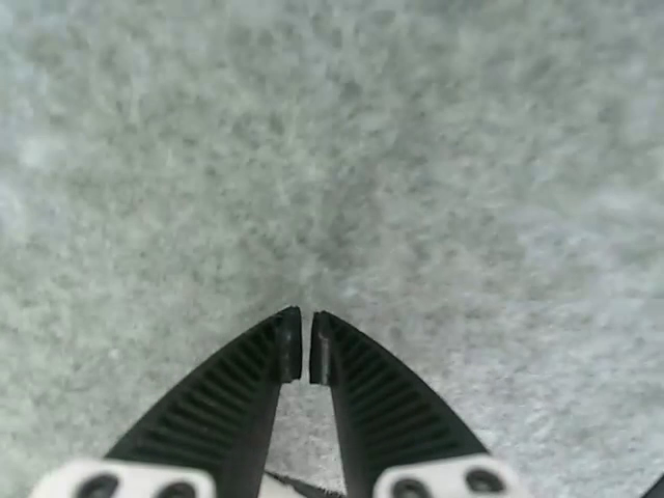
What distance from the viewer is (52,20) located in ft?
0.305

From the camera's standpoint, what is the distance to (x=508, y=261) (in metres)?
0.115

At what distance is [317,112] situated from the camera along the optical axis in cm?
9.9

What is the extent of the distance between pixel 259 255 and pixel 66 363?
6.9 centimetres

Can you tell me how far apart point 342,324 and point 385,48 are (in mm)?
64

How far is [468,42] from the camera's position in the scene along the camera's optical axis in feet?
0.298

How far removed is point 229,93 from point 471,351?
91 millimetres

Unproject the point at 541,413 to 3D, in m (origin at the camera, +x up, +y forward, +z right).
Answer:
(-0.049, 0.140, 0.059)

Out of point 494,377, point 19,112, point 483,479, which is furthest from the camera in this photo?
point 494,377

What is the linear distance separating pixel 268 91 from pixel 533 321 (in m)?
0.088

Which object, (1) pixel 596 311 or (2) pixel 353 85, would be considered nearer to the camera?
(2) pixel 353 85

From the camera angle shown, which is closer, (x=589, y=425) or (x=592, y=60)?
(x=592, y=60)

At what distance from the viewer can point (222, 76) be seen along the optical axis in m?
0.097

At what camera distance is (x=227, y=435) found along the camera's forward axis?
3.37 inches

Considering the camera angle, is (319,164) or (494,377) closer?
(319,164)

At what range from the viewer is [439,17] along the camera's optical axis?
0.291 ft

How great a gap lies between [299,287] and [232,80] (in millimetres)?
53

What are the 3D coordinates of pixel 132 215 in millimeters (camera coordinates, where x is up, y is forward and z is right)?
(8, 114, -51)

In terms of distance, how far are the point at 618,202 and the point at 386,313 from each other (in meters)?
0.061

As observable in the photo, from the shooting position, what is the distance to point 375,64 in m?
0.094

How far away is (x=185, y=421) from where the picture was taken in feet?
0.283

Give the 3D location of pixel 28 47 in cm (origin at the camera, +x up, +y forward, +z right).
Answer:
(4.2, 9.6, -6.5)

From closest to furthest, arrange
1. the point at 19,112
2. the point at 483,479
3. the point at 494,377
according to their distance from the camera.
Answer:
the point at 483,479 < the point at 19,112 < the point at 494,377
